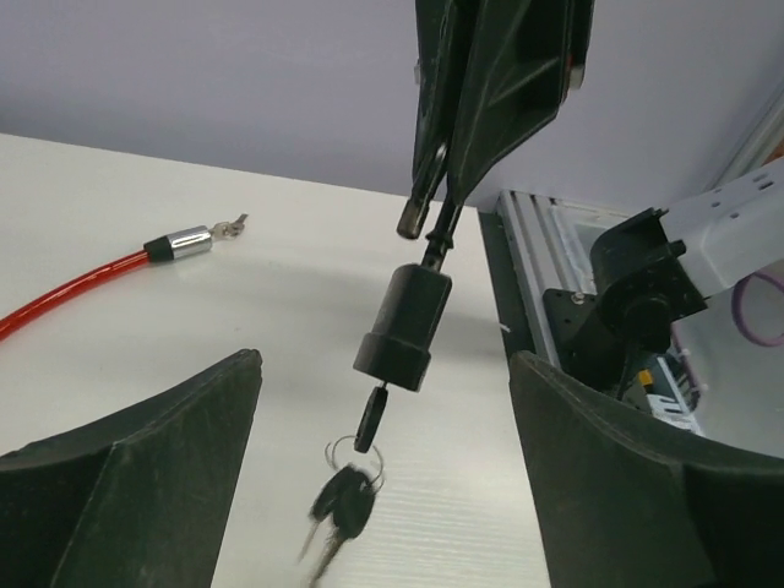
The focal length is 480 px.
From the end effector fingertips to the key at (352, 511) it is 3.0 in.
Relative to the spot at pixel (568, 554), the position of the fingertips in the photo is higher.
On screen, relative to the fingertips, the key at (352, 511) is lower.
